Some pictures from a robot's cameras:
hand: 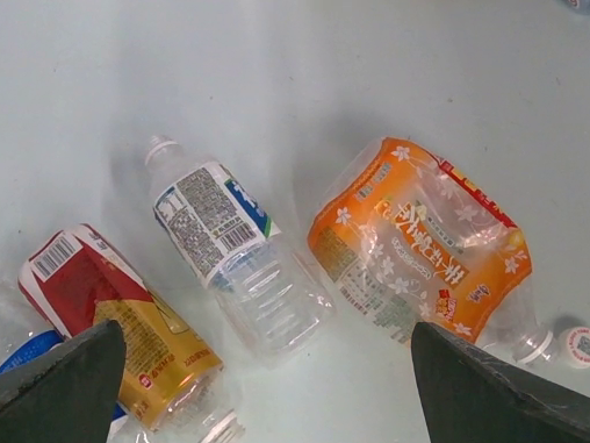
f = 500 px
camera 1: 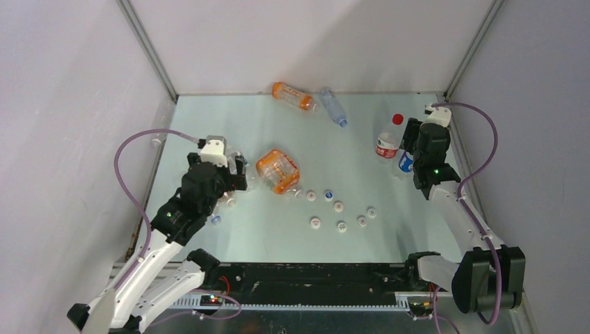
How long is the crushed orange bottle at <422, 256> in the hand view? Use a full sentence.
The longest visible dimension of the crushed orange bottle at <422, 256> in the hand view is 18.4 centimetres.

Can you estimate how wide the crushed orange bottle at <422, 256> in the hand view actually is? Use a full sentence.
Edge to edge, the crushed orange bottle at <422, 256> in the hand view spans 12.0 centimetres.

